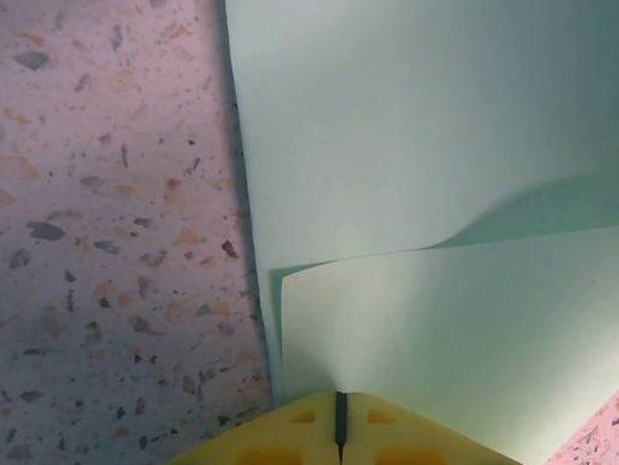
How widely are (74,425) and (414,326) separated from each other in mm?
67

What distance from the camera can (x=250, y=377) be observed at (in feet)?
0.290

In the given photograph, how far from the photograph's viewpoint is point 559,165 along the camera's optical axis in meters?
0.104

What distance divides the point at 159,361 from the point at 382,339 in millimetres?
44

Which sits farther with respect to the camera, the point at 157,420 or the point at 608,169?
the point at 608,169

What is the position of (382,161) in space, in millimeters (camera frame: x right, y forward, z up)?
(14, 91, 14)

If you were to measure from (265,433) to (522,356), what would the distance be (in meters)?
0.068

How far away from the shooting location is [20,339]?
7.7 centimetres

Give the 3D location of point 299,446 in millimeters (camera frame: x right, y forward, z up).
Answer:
(-1, 68, -32)

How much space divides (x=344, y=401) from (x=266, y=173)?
0.144 ft

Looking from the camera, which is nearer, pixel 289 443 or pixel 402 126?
pixel 289 443

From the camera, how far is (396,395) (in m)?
0.098

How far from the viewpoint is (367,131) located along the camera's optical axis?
90 mm

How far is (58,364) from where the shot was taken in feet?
0.260

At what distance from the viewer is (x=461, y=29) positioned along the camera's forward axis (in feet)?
0.307

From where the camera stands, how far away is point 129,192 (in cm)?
8.0

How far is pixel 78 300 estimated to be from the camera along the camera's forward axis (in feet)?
0.260

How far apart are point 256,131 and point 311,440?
5.3 centimetres

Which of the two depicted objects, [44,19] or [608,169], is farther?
[608,169]

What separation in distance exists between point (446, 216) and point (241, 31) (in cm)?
5.4

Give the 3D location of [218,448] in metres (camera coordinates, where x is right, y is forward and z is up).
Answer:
(-0.013, 0.067, -0.032)
